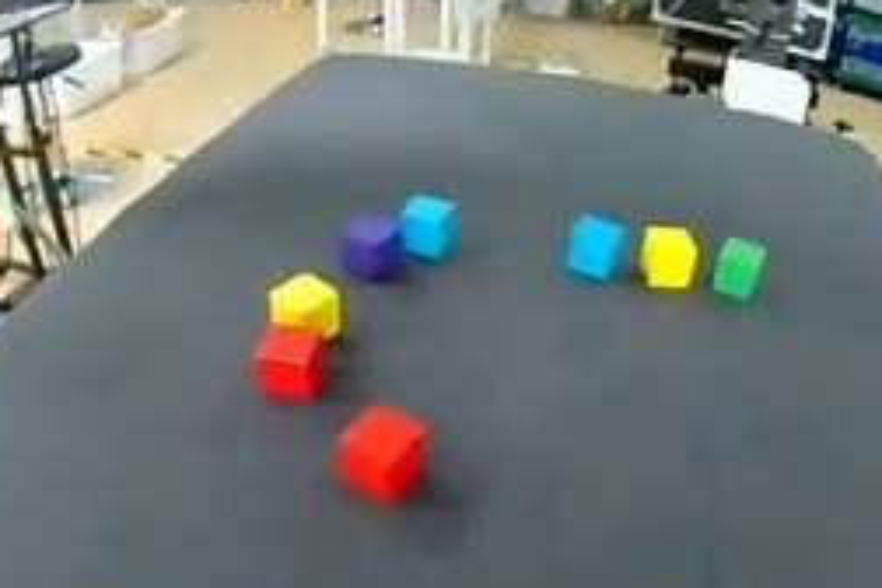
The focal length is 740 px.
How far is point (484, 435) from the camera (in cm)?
38.8
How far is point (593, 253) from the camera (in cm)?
49.0
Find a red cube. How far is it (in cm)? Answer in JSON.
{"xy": [379, 449], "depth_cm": 34.0}
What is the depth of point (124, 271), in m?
0.507
